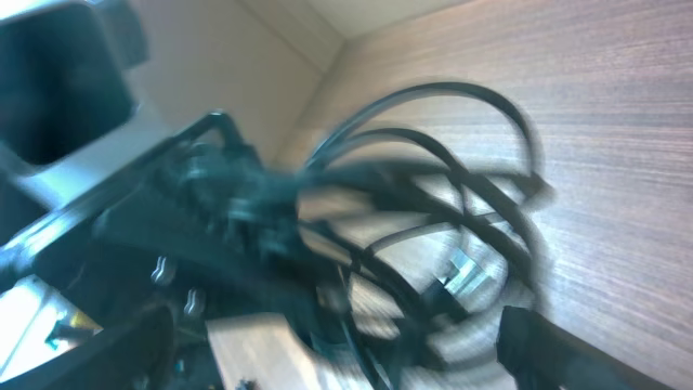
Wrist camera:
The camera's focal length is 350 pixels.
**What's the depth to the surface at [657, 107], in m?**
It's 0.306 m away.

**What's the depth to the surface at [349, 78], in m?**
It's 0.805 m away.

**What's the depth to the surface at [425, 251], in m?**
It's 0.424 m away.

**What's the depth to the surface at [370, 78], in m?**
It's 0.728 m away.

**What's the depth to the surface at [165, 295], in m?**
It's 0.124 m away.

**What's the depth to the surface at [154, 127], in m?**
It's 0.138 m away.

